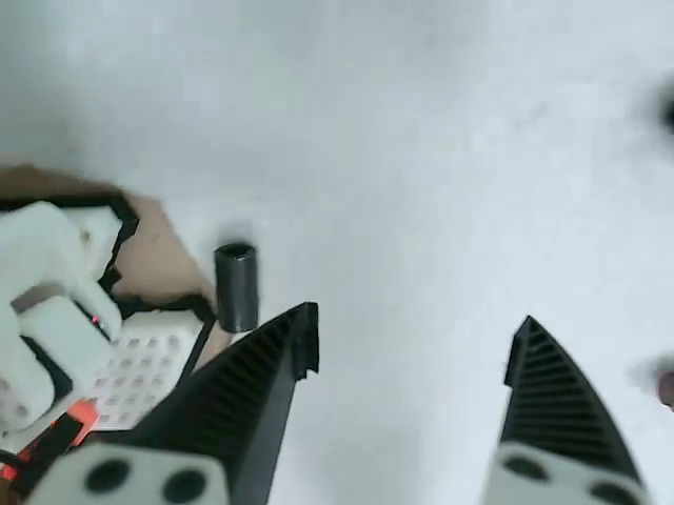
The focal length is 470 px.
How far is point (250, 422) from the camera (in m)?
0.090
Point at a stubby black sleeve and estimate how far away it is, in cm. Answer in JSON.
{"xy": [235, 286], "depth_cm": 19.1}
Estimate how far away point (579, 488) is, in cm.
7.1
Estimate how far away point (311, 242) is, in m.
0.200
